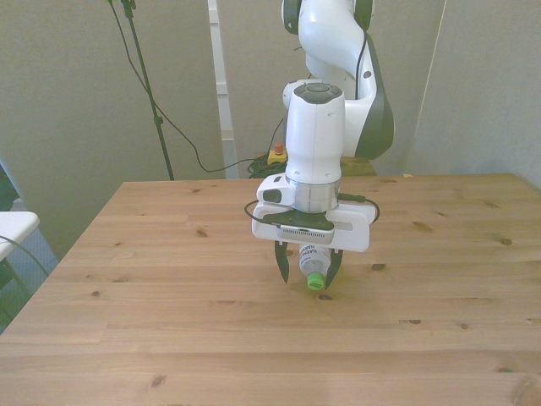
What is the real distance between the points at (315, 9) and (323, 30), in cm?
4.4
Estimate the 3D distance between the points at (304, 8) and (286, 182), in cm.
36.3
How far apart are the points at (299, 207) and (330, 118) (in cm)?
14.2
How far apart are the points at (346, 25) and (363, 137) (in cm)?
23.0
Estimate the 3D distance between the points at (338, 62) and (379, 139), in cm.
21.3
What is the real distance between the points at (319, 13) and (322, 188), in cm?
35.0
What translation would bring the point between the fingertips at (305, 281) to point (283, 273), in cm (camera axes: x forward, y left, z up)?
-0.8, 4.2, 1.6
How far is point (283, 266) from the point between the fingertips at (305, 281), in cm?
5.4
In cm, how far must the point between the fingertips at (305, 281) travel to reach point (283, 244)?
9.2
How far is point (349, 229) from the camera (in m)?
0.534
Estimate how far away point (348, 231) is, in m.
0.535
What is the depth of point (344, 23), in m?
0.604
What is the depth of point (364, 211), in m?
0.521
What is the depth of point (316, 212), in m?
0.525
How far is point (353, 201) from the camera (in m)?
0.527
